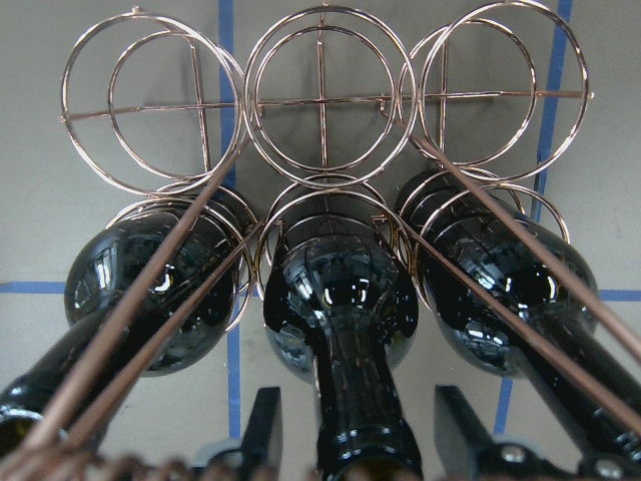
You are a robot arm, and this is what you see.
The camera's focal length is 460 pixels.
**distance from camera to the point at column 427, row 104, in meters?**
~0.339 m

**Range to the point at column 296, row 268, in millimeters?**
~207 mm

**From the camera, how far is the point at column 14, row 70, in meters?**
~0.323 m

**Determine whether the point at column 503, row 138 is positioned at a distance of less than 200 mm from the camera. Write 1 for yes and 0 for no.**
0

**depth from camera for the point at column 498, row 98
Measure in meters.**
~0.340 m

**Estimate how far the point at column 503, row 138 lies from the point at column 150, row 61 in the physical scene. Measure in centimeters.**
~26.2 cm

